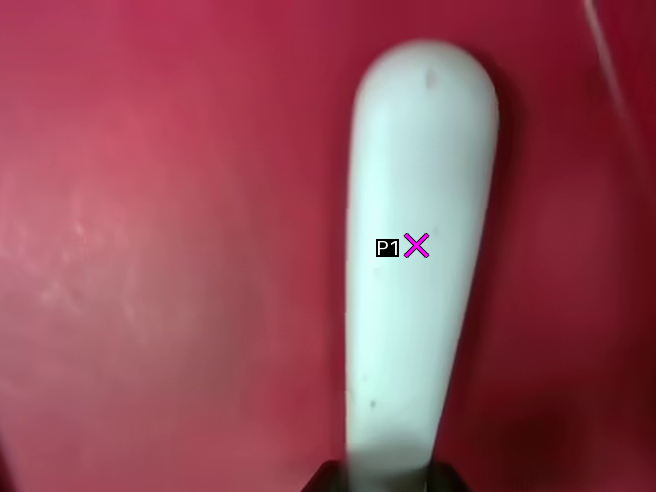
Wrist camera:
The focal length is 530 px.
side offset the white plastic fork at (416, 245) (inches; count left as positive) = -0.2
